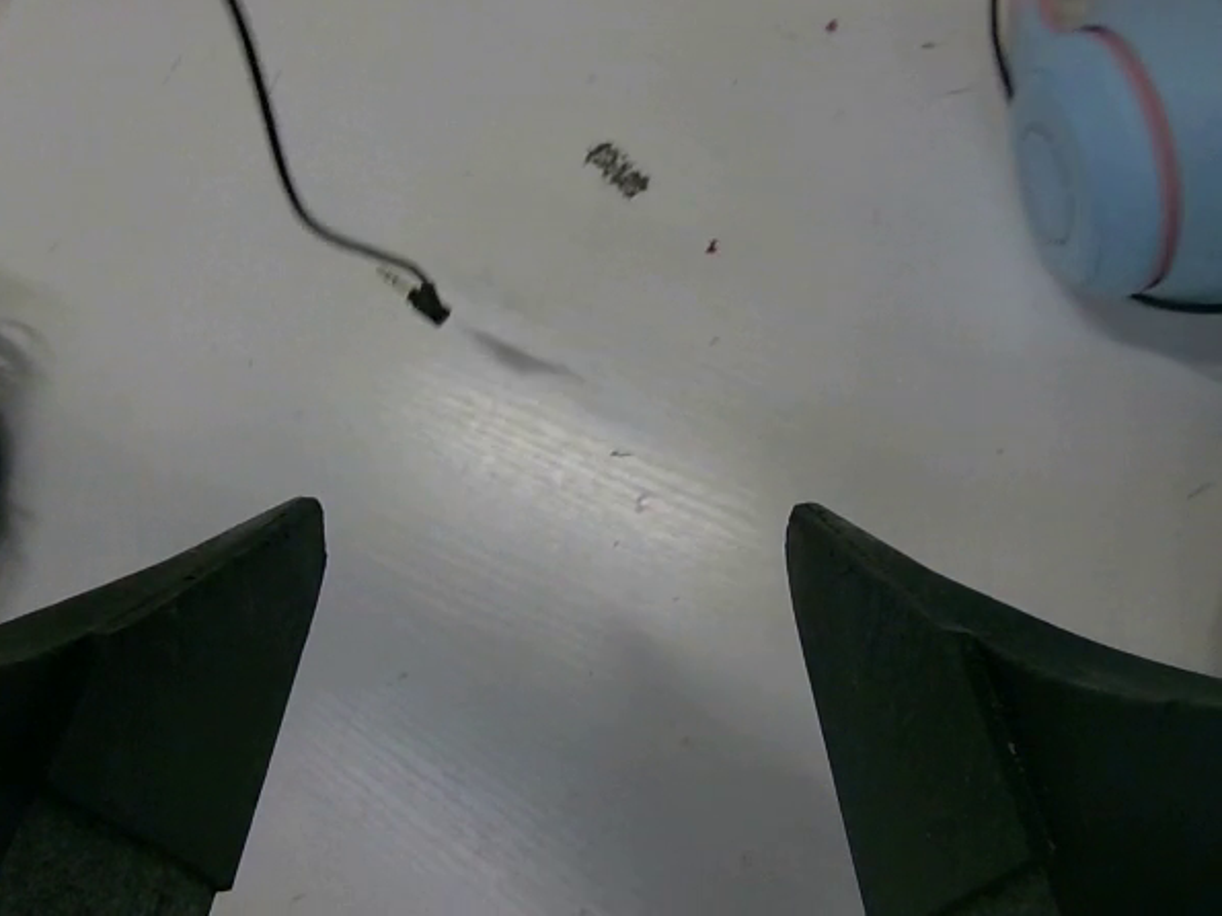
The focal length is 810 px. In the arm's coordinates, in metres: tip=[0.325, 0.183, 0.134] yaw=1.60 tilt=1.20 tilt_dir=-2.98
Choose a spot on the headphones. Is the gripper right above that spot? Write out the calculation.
Headphones: pixel (1120, 93)
Going straight down, the gripper lands at: (682, 582)
Offset right in the picture ≈ 0.119 m
Offset up in the picture ≈ 0.097 m
Picture right, in the arm's axes = (cos(yaw), sin(yaw)) = (cos(1.60), sin(1.60)) = (-0.029, 1.000)
Picture up, in the arm's axes = (-sin(yaw), cos(yaw)) = (-1.000, -0.029)
Move = offset right × picture right + offset up × picture up = 0.119 × (-0.029, 1.000) + 0.097 × (-1.000, -0.029) = (-0.100, 0.116) m
New position = tip + move = (0.325, 0.183) + (-0.100, 0.116) = (0.225, 0.299) m
Distance to move = √((-0.100)² + 0.116²) = 0.153 m
Lined up (within 0.02 m)? 0.153 ≥ 0.02, so no
